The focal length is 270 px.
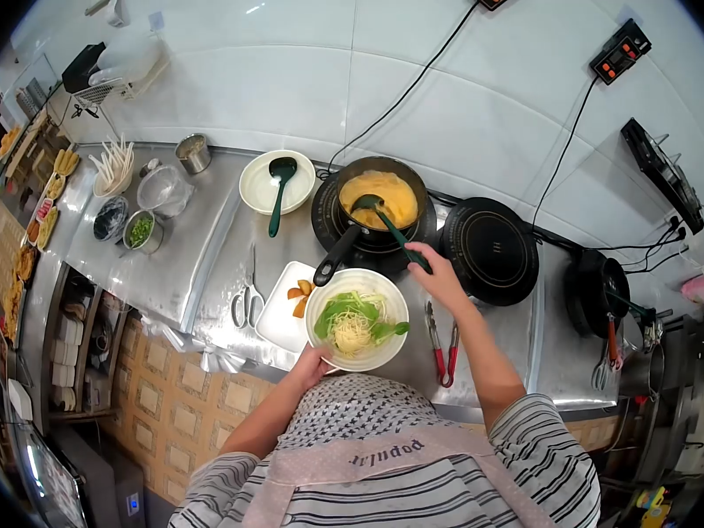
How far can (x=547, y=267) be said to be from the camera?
0.766 m

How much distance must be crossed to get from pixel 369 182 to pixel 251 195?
0.346 m

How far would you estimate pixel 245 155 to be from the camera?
2.701ft

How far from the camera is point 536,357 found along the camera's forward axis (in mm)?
660

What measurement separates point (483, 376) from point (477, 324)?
8.9cm

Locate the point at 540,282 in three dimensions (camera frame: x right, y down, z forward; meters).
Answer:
(0.633, 0.063, 0.748)

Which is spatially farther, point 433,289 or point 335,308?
point 335,308

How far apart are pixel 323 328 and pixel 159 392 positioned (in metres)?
1.414

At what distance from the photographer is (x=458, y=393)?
2.055ft

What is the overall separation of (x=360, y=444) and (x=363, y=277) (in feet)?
1.377

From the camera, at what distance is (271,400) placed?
42.7cm

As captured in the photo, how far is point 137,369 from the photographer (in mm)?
1219

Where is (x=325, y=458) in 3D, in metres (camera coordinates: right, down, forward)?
(-0.028, 0.195, 0.221)

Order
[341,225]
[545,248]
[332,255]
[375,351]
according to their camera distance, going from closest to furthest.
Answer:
[332,255] → [375,351] → [341,225] → [545,248]

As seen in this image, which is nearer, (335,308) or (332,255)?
(332,255)

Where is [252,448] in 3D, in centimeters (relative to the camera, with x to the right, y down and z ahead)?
(-17.0, 31.0, 35.4)

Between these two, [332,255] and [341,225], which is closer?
[332,255]

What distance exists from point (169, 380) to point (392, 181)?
1.616 metres

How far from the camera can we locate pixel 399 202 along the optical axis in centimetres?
65.6

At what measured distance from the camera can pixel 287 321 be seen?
63.3cm

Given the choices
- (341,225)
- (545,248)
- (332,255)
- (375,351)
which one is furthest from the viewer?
(545,248)

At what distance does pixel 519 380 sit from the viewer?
36.0 cm

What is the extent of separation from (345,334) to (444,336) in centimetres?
25.7
